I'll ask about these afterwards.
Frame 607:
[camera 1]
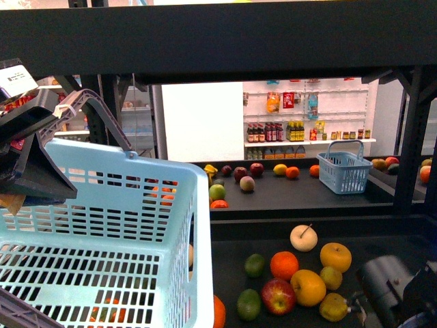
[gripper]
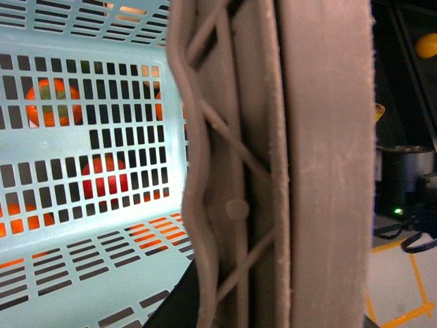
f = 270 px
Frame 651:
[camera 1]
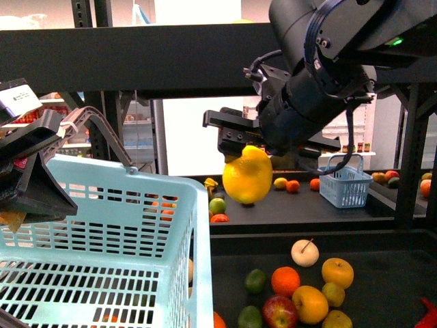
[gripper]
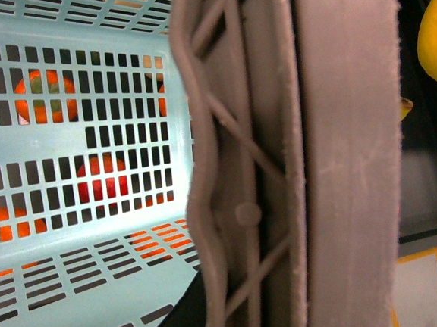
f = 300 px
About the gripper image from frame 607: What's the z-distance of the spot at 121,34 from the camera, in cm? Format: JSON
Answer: {"answer_cm": 22.6}
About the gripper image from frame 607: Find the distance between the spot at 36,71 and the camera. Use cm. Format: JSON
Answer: {"answer_cm": 25.0}
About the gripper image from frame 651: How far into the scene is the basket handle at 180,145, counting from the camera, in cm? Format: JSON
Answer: {"answer_cm": 32.8}
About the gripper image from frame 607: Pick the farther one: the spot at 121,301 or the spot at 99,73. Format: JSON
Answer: {"answer": "spot at 99,73"}
